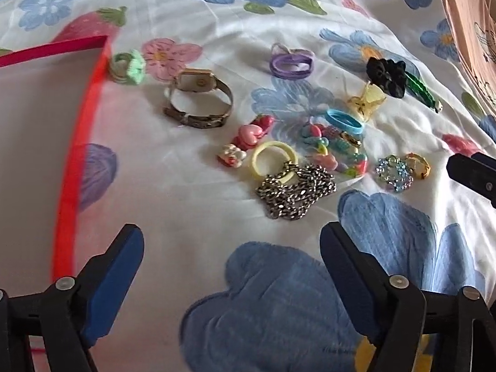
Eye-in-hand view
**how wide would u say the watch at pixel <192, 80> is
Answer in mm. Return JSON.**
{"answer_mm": 62}

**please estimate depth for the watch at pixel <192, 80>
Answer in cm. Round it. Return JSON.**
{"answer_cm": 25}

